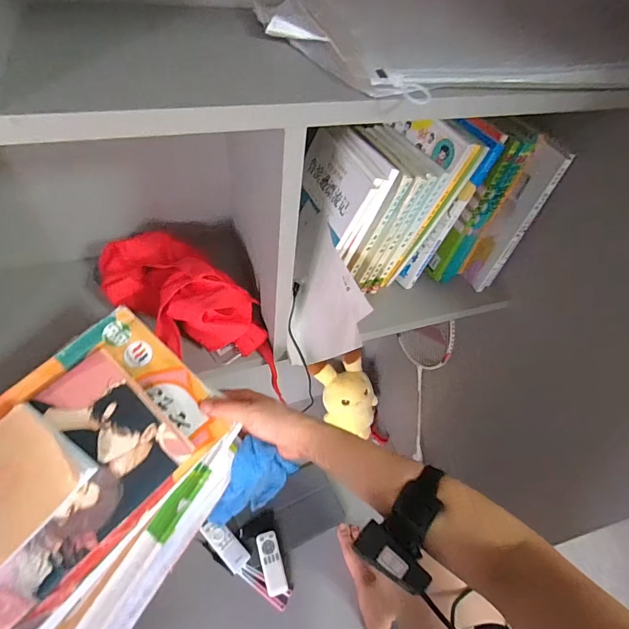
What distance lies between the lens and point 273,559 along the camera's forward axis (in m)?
0.934

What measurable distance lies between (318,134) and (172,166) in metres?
0.223

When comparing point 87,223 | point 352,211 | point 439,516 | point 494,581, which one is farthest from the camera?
point 87,223

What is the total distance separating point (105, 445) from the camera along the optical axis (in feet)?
1.218

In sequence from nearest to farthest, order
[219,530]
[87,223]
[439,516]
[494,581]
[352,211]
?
[494,581], [439,516], [352,211], [87,223], [219,530]

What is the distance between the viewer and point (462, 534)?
0.343m

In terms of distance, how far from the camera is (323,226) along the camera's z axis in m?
0.537

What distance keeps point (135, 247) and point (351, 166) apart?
299 mm

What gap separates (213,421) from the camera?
41.5 cm

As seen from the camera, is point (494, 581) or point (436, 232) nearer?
point (494, 581)

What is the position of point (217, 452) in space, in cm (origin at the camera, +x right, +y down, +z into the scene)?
(-10.1, 14.3, 41.3)

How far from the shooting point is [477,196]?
558 mm

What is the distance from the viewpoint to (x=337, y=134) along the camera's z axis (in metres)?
0.540

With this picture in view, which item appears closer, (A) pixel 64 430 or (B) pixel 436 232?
(A) pixel 64 430

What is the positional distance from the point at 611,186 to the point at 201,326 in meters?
0.468

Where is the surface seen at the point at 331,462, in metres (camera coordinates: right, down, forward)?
(0.017, 0.152, 0.411)

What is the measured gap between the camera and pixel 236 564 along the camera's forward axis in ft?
3.030

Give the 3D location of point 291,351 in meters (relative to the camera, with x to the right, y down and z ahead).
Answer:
(-0.031, 0.049, 0.529)

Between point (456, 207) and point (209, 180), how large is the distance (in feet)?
1.199

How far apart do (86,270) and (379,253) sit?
420mm

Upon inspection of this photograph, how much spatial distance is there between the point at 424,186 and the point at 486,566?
0.411 metres

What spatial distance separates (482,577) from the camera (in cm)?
33.1
